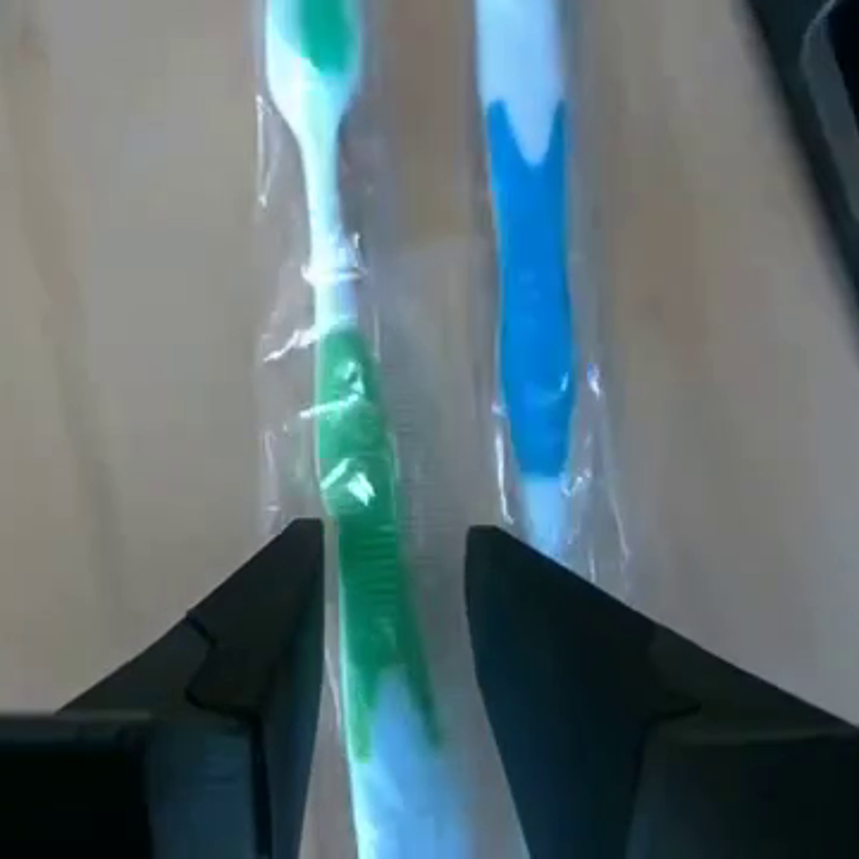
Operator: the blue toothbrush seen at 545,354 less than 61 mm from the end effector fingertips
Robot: yes
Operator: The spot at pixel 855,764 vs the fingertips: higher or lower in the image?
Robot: lower
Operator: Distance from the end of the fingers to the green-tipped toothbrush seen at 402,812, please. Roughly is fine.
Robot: 3 cm
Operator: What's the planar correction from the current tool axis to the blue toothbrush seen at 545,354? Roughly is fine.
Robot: 2 cm right, 3 cm up
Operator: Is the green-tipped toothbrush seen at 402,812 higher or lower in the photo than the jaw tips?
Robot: lower
